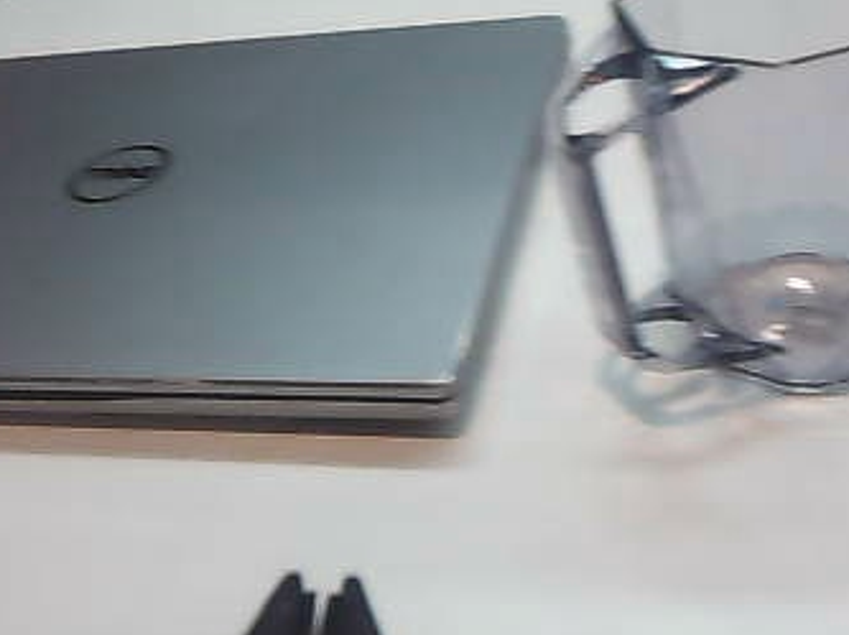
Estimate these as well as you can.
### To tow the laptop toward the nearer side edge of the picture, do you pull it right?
no

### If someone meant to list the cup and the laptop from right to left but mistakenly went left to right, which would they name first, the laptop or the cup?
the laptop

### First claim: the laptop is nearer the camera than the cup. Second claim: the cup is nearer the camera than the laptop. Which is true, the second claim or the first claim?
the second claim

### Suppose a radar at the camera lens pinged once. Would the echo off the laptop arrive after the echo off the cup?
yes

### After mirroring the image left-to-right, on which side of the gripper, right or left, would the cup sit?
left

